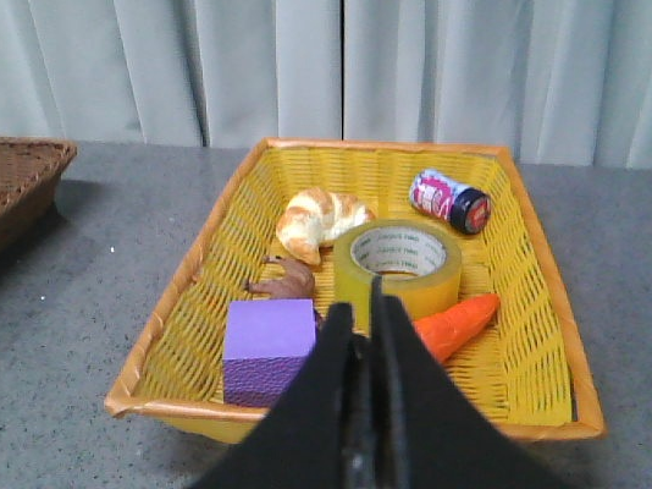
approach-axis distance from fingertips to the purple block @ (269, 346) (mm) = 227
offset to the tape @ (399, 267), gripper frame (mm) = right: 36; down: 201; forward: 400
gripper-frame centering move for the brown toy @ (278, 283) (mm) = left: 69; down: 185
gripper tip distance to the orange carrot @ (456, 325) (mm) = 358
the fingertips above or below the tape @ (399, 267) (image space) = below
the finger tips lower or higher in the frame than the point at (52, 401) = higher
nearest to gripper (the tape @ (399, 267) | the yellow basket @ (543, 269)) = yellow basket
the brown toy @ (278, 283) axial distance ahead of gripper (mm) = 343
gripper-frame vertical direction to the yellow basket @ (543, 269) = down
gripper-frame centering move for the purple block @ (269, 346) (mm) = left: 60; down: 164
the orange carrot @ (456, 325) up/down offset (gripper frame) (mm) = down: 192
